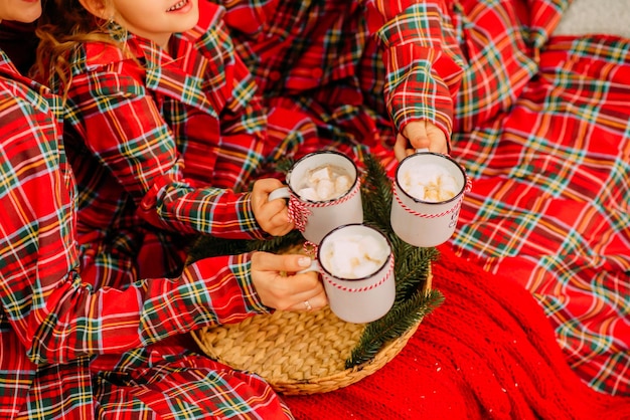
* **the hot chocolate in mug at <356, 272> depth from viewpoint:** 1.037 meters
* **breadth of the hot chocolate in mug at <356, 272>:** 0.096 meters
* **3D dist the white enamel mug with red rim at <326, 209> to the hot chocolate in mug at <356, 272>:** 0.093 meters
